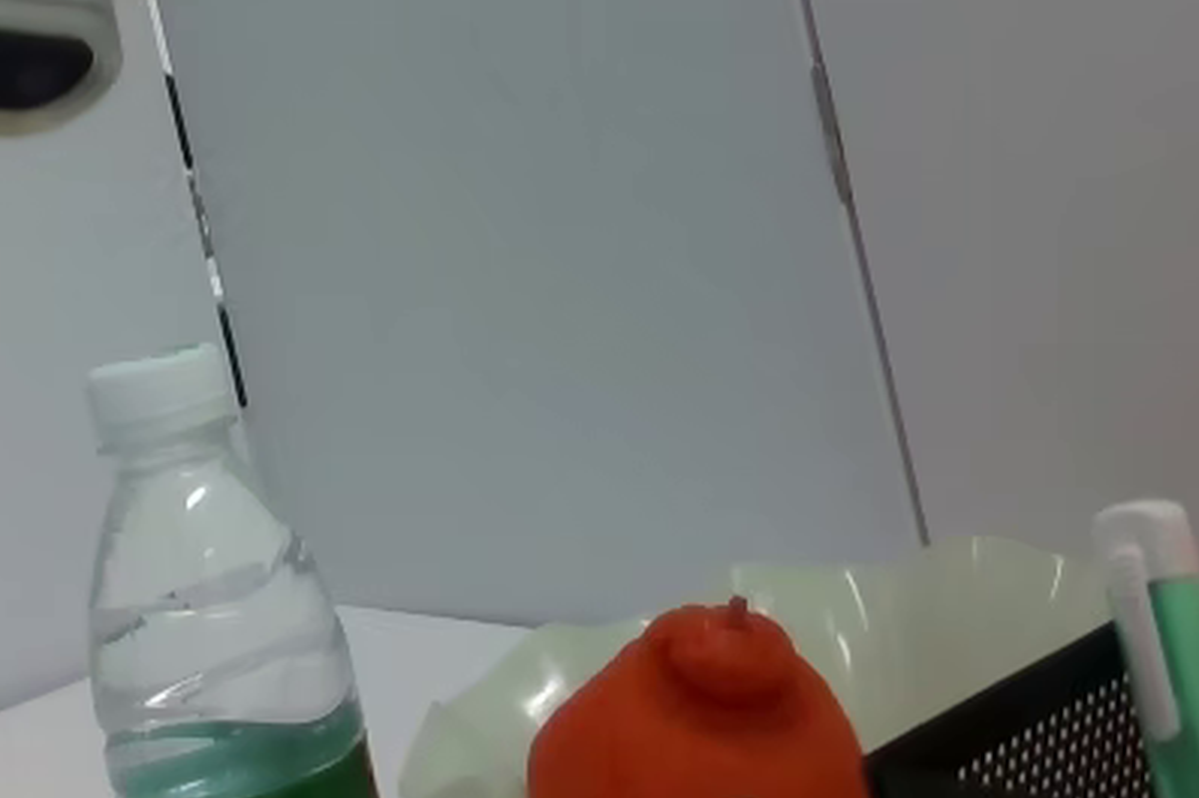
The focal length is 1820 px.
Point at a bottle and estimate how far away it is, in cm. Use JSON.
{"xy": [239, 745], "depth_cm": 40.4}
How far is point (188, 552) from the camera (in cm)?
41.5
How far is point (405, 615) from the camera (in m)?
0.872
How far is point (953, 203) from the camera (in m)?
0.598
